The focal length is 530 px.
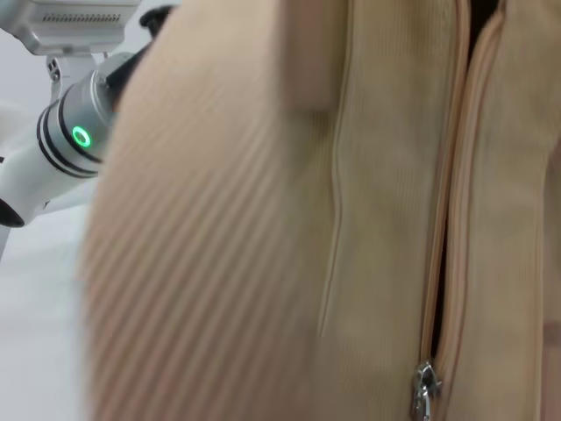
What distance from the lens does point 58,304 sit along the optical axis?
563mm

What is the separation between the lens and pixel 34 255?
67.2cm

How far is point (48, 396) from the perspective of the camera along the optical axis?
1.466ft

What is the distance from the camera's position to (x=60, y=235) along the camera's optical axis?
706 millimetres

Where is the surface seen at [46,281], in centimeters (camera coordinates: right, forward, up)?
(-27.3, 61.0, -7.9)

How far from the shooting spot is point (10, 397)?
0.451m

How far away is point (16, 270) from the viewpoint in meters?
0.644

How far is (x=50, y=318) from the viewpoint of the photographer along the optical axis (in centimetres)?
54.4

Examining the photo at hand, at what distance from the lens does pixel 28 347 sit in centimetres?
50.6

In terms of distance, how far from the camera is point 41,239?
0.704 metres
